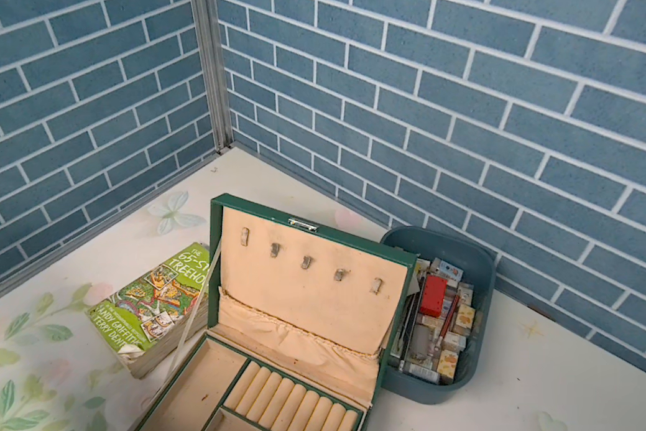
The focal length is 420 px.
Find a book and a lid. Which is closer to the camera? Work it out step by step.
Book: pixel (140, 318), depth: about 59.3 cm
Lid: pixel (306, 285), depth: about 48.9 cm
Comparison: 48.9 < 59.3
Closer to the camera: lid
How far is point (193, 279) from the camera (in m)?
0.639
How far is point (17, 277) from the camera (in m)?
0.705
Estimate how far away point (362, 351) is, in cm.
48.1
